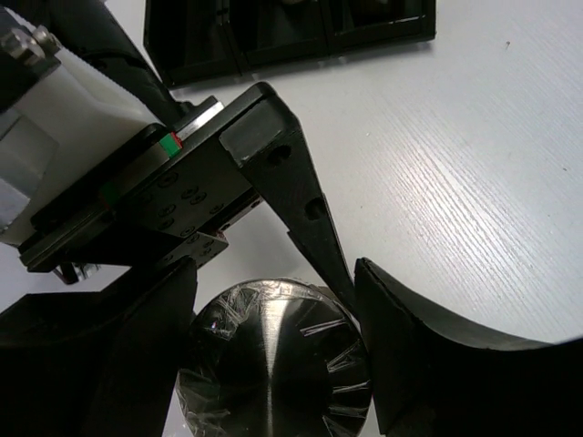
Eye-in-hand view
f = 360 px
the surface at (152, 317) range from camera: 9.7 centimeters
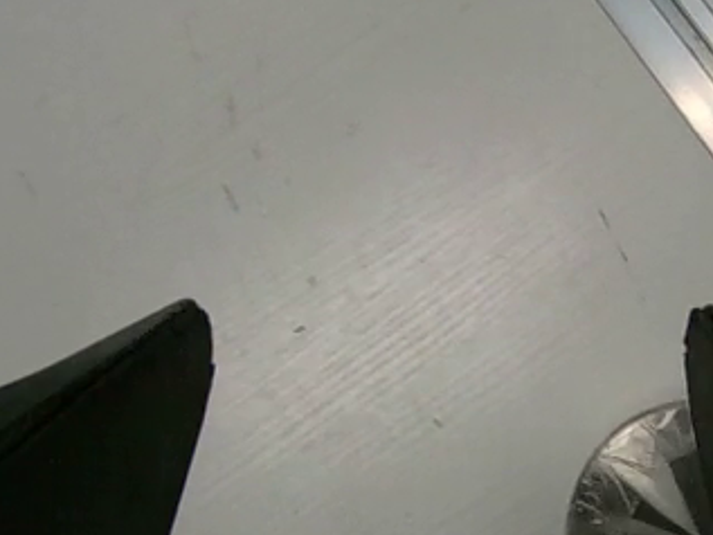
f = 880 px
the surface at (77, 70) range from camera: 44.4 centimeters
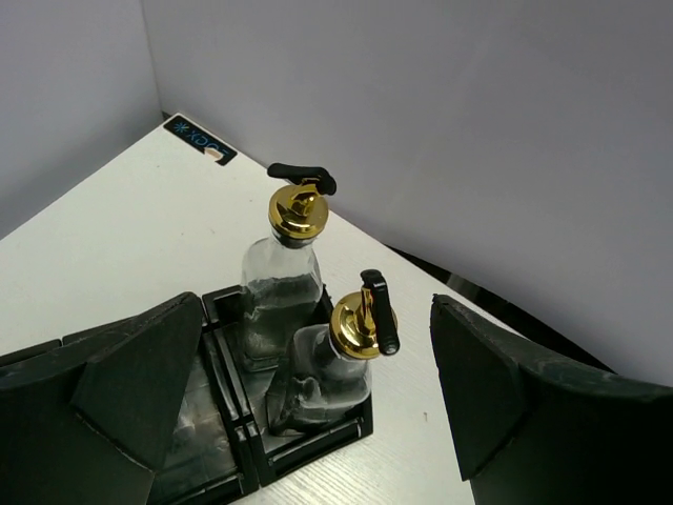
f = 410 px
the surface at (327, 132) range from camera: 50.5 centimeters
